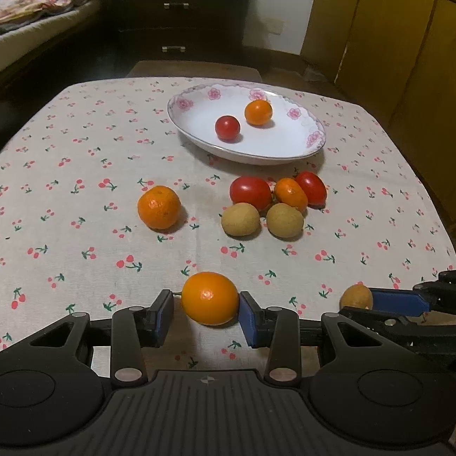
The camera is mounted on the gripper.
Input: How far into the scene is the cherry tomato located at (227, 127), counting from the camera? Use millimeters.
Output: 270 millimeters
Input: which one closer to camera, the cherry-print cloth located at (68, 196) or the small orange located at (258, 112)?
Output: the cherry-print cloth
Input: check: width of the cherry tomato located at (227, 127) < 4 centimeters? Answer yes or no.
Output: yes
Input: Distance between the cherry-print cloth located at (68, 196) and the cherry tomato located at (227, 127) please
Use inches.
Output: 7.1 inches
